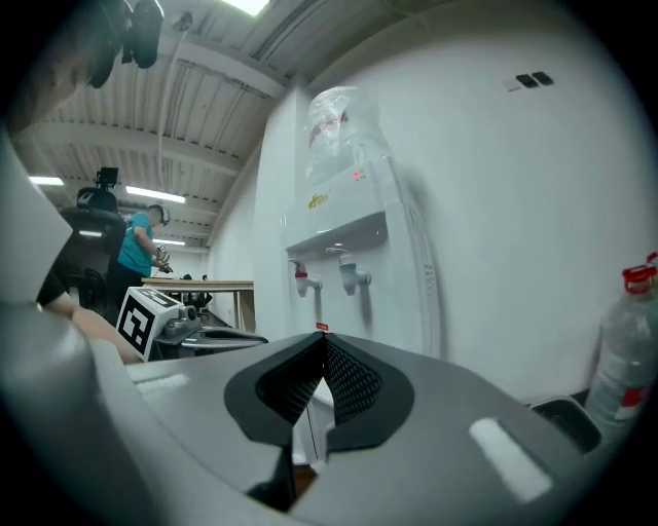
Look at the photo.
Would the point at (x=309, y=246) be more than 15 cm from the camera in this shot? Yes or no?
yes
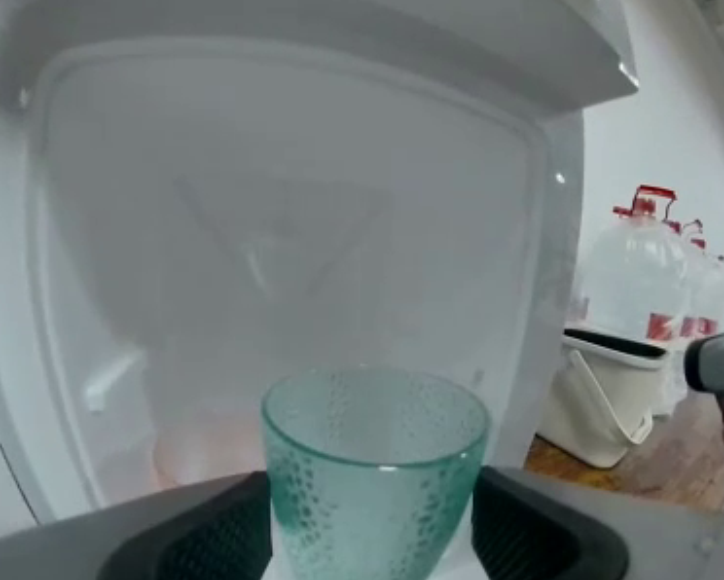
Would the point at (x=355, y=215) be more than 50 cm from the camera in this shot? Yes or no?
no
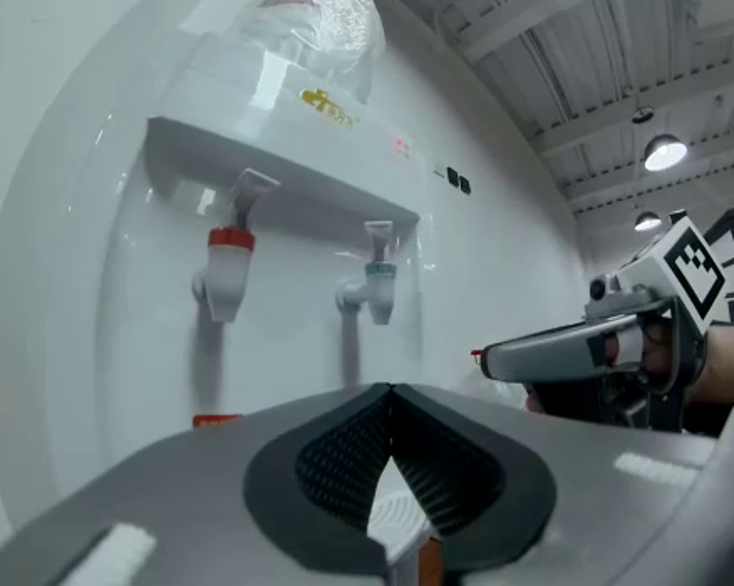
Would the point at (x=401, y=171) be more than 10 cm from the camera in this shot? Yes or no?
yes
